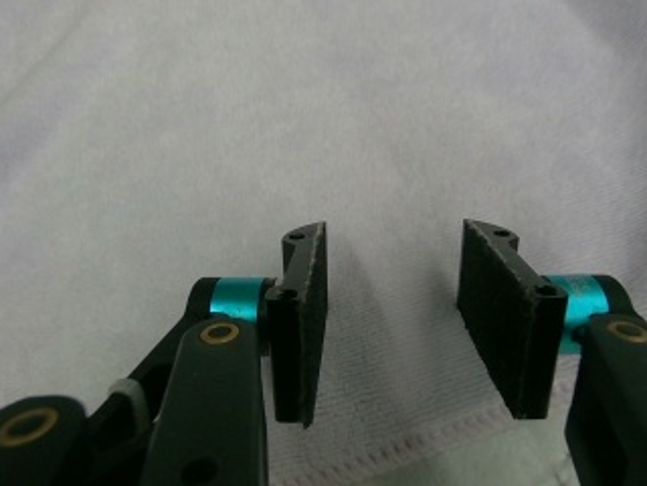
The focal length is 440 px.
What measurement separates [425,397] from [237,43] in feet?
0.51

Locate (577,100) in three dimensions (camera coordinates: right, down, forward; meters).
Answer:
(0.094, -0.053, 0.157)

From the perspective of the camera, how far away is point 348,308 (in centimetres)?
13.9

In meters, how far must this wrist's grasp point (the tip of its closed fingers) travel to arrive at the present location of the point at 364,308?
0.03

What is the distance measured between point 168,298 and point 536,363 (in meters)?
0.11

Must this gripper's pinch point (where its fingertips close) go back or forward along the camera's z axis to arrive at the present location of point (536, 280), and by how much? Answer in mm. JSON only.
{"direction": "back", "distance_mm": 39}

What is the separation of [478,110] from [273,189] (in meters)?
0.08

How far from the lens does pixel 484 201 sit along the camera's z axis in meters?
0.15

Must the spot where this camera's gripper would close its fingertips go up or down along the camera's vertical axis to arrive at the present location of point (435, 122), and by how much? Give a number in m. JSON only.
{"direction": "up", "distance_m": 0.051}

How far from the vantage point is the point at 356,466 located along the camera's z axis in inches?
4.86

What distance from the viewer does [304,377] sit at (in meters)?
0.08

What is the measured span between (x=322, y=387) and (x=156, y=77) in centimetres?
14.1

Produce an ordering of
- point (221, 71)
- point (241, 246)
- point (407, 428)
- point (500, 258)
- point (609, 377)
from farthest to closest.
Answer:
point (221, 71), point (241, 246), point (407, 428), point (500, 258), point (609, 377)

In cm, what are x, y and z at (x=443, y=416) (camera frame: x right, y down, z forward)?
(3.5, 5.0, 12.5)

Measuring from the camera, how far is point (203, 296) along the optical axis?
0.08 metres

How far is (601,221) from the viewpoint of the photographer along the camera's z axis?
138 mm

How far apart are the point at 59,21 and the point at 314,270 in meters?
0.19

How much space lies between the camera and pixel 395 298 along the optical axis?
13.9 cm

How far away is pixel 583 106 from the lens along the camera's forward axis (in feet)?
0.51

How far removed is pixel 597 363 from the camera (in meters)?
0.06

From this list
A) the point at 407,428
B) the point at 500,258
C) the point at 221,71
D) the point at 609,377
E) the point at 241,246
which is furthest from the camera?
the point at 221,71

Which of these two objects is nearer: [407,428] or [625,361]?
[625,361]

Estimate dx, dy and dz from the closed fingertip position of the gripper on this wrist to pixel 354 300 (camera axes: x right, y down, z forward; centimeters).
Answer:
(-0.5, 1.2, 2.8)

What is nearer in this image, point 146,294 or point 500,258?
point 500,258

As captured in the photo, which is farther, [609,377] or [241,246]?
[241,246]

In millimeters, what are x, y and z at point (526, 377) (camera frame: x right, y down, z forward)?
(34, 23, 72)

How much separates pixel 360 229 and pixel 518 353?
8.1 cm
